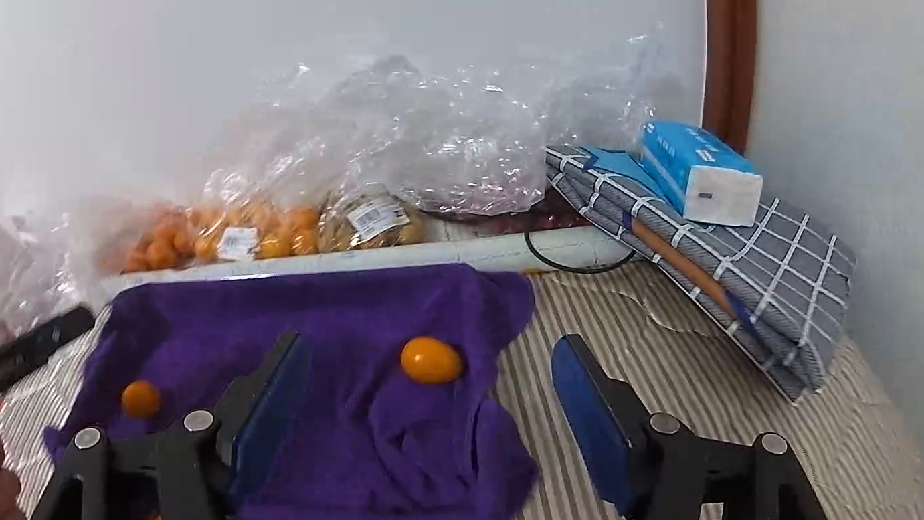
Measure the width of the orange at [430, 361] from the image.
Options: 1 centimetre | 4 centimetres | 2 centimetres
4 centimetres
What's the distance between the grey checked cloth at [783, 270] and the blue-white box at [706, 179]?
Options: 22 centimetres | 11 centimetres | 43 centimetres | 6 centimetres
11 centimetres
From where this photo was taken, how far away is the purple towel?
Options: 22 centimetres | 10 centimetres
22 centimetres
